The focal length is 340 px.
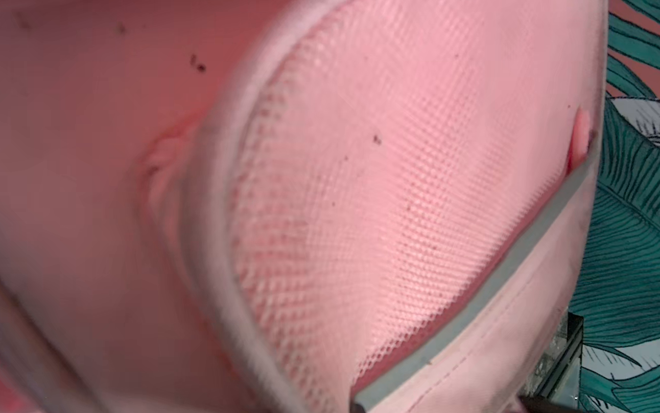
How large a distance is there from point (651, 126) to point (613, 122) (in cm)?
4.5

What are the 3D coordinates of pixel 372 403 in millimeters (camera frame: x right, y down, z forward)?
(13, 56, 101)

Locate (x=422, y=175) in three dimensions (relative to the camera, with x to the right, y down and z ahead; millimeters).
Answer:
(24, -7, 91)

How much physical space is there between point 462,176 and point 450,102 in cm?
2.2

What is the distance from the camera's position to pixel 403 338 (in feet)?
0.348

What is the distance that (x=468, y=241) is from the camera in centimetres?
11.4

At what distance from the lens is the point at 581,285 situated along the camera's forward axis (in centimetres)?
61.8

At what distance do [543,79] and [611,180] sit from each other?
56.1 centimetres

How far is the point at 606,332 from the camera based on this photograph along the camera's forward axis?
1.984 ft

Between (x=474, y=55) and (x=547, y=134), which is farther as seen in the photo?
(x=547, y=134)

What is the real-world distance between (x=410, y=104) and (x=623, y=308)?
0.715 meters

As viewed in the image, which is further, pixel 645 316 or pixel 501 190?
pixel 645 316

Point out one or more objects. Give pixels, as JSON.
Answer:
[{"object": "pocket piping", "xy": [208, 250]}, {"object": "mesh side pocket", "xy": [377, 170]}]

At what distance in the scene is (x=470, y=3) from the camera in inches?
3.47

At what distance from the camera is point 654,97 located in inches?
19.81

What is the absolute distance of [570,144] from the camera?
0.552 feet

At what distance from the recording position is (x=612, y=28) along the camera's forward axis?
0.523 meters

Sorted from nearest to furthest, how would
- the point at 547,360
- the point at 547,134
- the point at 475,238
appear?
the point at 475,238 → the point at 547,134 → the point at 547,360
